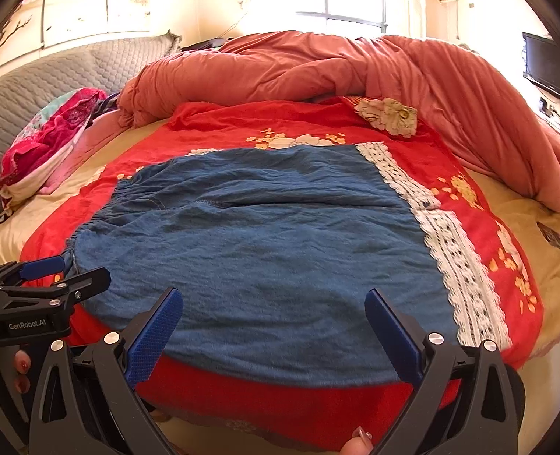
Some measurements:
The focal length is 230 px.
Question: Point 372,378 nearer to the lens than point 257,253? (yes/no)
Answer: yes

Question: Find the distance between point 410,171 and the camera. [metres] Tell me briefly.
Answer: Along the camera's viewing axis, point 410,171 is 0.359m out.

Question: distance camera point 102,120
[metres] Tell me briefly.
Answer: The range from the camera to point 102,120 is 0.691m.

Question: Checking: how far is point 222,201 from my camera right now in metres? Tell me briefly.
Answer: The depth at point 222,201 is 0.273m.

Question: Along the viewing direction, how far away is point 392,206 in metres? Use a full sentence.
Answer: From where the picture was taken, point 392,206 is about 0.267m away.

